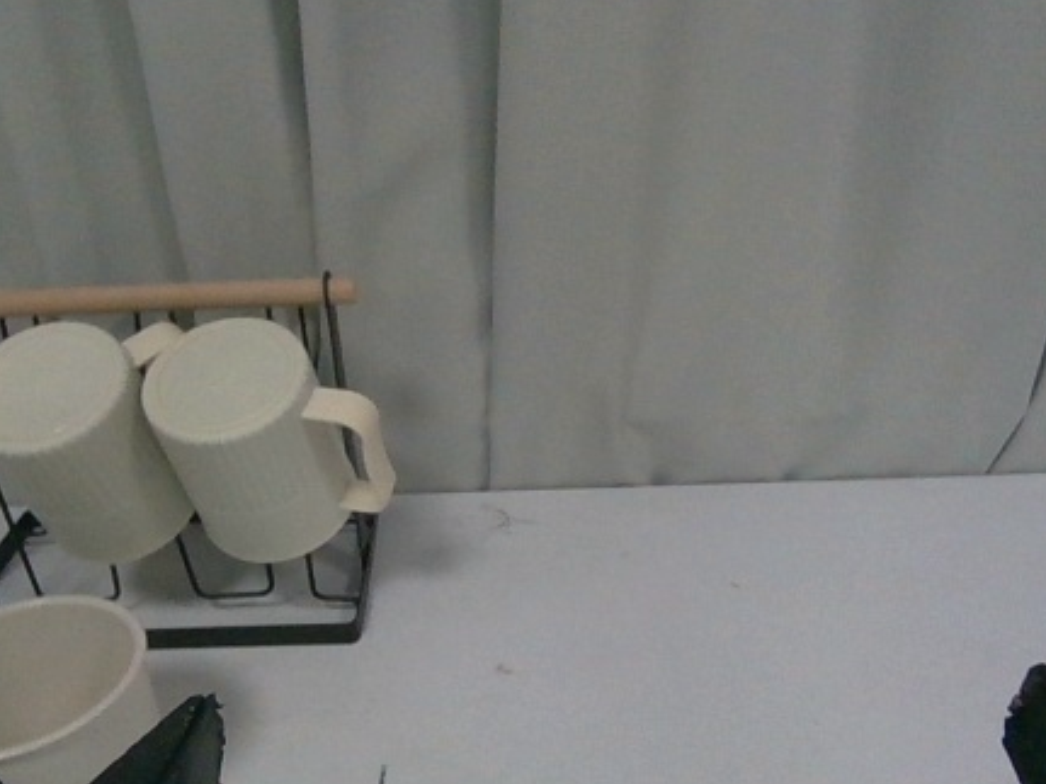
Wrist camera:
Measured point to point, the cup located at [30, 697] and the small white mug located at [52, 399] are 129 millimetres apart.
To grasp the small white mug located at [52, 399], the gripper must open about 69 millimetres.
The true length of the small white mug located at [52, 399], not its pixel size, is 117 millimetres.
